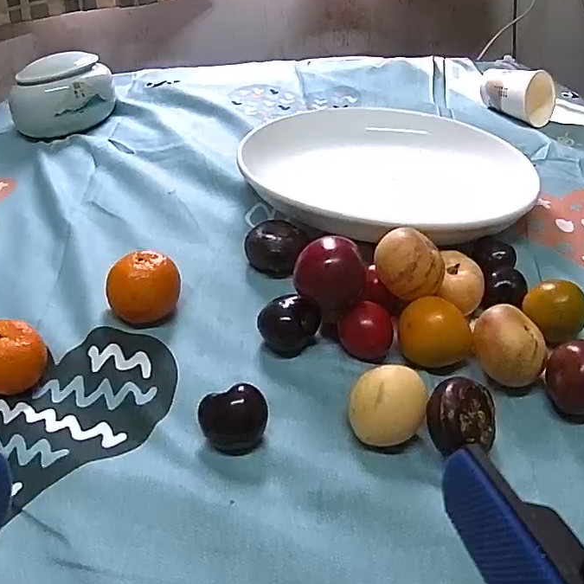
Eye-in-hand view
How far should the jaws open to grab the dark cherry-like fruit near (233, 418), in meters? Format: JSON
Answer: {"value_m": 0.032}
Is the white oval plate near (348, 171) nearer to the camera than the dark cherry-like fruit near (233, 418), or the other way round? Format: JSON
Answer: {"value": "dark cherry-like fruit"}
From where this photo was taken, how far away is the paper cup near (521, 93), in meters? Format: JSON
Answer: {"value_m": 0.525}
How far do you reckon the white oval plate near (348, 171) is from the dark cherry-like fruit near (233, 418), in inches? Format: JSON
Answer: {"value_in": 11.5}
